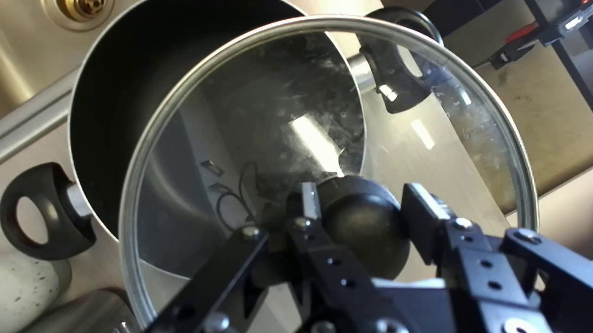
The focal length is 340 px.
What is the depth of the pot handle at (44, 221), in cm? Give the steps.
Real span: about 8.2 cm
Opposite edges: (21, 173), (63, 258)
Span in pixels = sqrt((63 - 21)^2 + (258 - 173)^2) = 95 px
Depth = focal length * real span / span in pixels = 340 * 8.2 / 95 = 29.3 cm
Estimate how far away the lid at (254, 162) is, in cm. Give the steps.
Real span: about 24.2 cm
Opposite edges: (122, 195), (501, 102)
Span in pixels = sqrt((501 - 122)^2 + (195 - 102)^2) = 390 px
Depth = focal length * real span / span in pixels = 340 * 24.2 / 390 = 21.1 cm
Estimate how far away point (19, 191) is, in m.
0.292
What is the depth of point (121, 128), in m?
0.347
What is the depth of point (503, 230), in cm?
38.3
